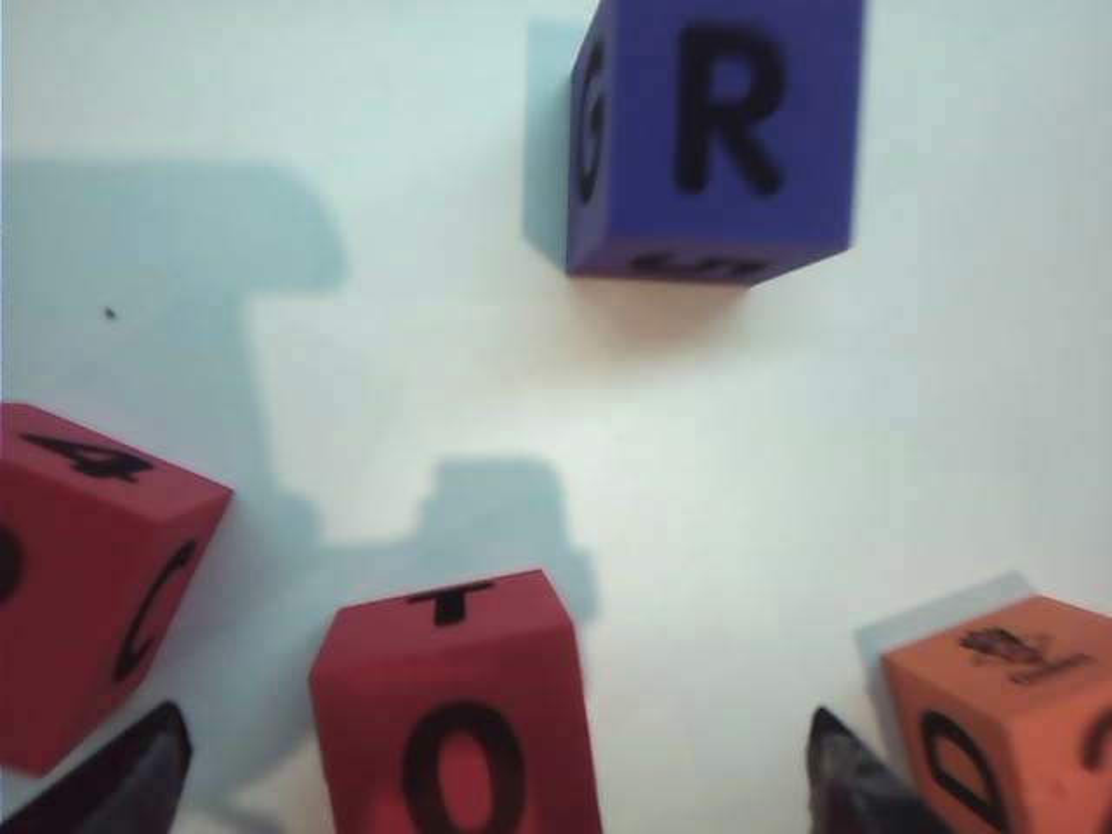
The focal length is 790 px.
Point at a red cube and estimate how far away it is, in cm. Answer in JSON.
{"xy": [449, 711], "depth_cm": 15.0}
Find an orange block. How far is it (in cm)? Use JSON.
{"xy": [1001, 695], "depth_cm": 18.1}
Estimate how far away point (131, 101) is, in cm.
18.0
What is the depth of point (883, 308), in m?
0.214
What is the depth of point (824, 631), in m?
0.216
